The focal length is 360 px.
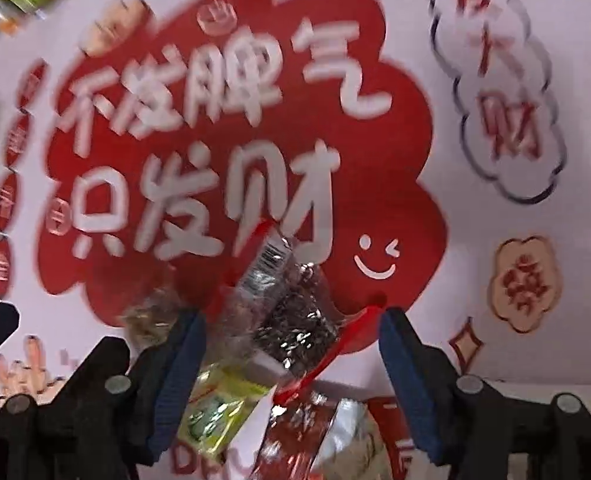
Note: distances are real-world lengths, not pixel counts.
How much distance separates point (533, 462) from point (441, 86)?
21.4 cm

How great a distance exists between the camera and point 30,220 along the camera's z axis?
0.875 feet

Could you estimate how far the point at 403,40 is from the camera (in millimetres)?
214

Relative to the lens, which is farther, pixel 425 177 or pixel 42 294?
pixel 42 294

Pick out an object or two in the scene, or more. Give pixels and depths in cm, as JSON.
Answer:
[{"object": "shiny red foil wrapper", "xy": [291, 450], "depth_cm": 18.6}, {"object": "yellow-green packet", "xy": [215, 409], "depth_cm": 19.5}]

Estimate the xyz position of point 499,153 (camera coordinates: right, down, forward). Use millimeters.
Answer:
(126, -52, 193)

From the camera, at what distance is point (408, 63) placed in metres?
0.21

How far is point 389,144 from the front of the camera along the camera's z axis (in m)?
0.21

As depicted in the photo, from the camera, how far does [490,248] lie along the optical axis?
7.43 inches

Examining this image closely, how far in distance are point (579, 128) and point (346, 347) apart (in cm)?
21.4

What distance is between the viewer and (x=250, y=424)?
8.08 inches

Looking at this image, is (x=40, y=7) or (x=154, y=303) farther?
(x=40, y=7)

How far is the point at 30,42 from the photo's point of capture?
0.32m

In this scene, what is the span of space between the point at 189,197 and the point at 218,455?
17.6 cm

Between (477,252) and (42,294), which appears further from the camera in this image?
(42,294)

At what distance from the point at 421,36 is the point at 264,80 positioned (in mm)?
116

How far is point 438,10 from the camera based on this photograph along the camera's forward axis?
0.21 metres

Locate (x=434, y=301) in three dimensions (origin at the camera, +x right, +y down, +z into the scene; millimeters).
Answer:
(79, 36, 192)
